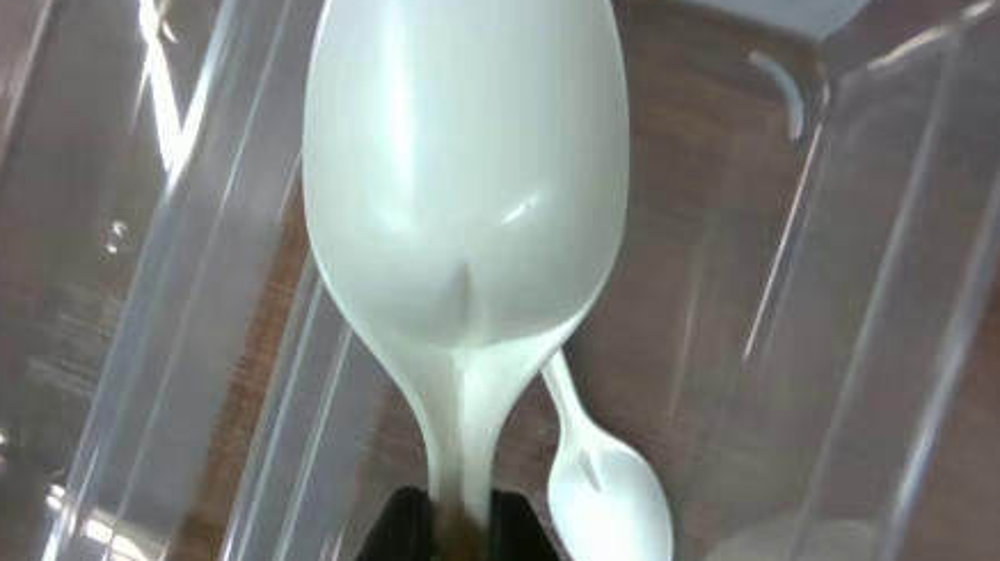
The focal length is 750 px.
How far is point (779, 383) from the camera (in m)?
0.247
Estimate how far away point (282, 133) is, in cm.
26.3
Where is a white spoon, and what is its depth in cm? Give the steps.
Location: (605, 493)
Edge pixels: (551, 507), (641, 457)
Span in pixels = sqrt((641 - 551)**2 + (507 - 457)**2) = 103 px
Physical span ~ 3.5 cm
Distance from the camera = focal length * physical span / span in pixels = 750 * 3.5 / 103 = 25.5 cm
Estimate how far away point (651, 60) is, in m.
0.250
